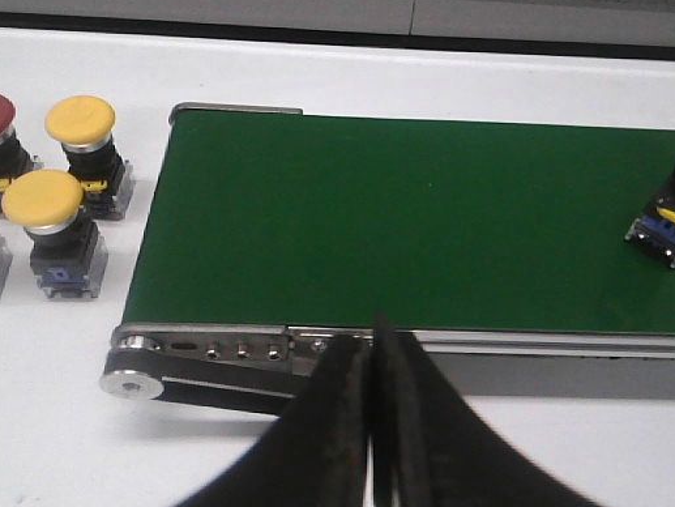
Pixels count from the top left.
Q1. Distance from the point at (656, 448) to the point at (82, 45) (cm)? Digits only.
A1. 50.8

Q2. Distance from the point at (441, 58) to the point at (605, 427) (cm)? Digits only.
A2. 33.5

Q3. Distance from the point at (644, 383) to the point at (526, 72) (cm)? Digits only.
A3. 29.0

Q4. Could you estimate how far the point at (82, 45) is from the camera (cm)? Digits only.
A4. 53.6

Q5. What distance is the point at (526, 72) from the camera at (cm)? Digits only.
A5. 54.5

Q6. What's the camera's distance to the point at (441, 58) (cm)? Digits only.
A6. 55.2

